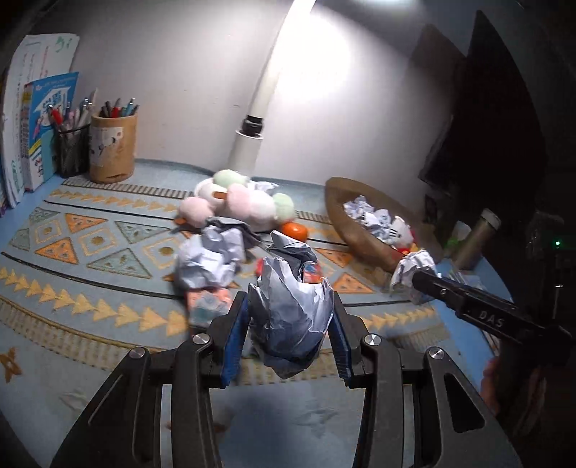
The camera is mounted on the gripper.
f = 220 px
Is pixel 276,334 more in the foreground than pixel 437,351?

no

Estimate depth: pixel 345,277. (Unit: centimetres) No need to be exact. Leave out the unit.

32

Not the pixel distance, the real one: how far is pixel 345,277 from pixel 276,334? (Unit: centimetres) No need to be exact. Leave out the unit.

25

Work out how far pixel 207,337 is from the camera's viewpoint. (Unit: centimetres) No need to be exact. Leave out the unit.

7

